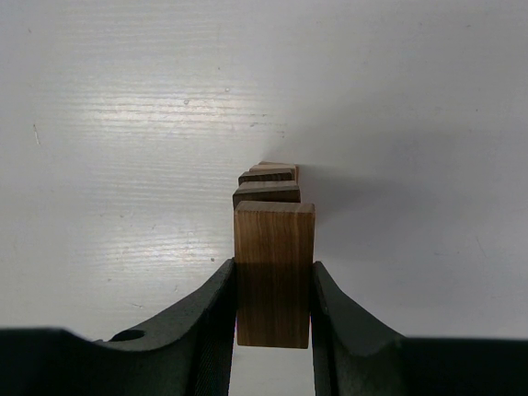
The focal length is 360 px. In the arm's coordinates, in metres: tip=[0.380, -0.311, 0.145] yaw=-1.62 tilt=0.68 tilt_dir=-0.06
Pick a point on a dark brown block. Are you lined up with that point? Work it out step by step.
Dark brown block: pixel (273, 233)
Going straight down, the gripper lands at: (275, 265)
Offset right in the image ~ 0.000 m
Offset up in the image ~ 0.015 m
Image right, in the arm's axes = (cos(yaw), sin(yaw)) = (cos(-1.62), sin(-1.62)) = (-0.049, -0.999)
Image up, in the arm's axes = (-sin(yaw), cos(yaw)) = (0.999, -0.049)
Move = offset right * image right + offset up * image up = 0.000 * (-0.049, -0.999) + 0.015 * (0.999, -0.049) = (0.015, -0.001) m
Goal = tip + move = (0.380, -0.311) + (0.015, -0.001) = (0.395, -0.312) m
Distance to move = sqrt(0.015**2 + (-0.001)**2) = 0.015 m
Lined up (within 0.02 m)? 0.015 < 0.02, so yes
